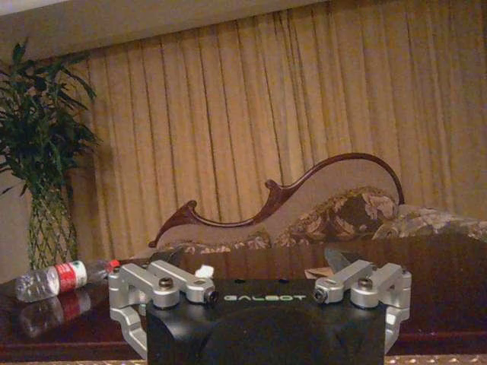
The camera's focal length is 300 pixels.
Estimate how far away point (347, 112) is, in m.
2.410
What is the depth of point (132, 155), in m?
2.684
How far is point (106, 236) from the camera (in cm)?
273.8
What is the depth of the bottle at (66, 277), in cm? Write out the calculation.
Real size: about 6.3 cm
Endpoints: (63, 263), (70, 291)
Size in the image = sqrt((70 - 63)^2 + (291 - 263)^2) = 29 px
Depth = focal length * real size / size in the image = 300 * 6.3 / 29 = 65.2 cm
